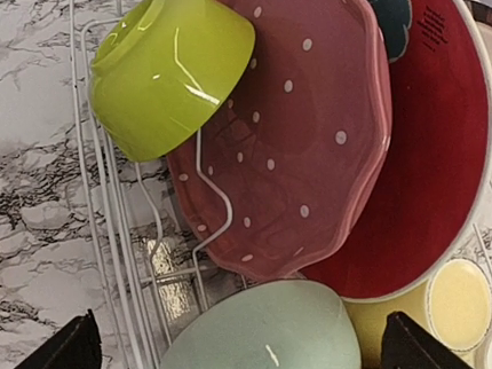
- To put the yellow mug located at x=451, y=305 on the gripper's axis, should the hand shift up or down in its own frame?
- Down
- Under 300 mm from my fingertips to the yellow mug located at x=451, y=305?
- Yes
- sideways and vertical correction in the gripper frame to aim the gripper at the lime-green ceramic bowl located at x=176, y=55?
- 30 mm left and 47 mm up
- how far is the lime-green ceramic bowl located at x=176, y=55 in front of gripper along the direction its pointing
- About 123 mm
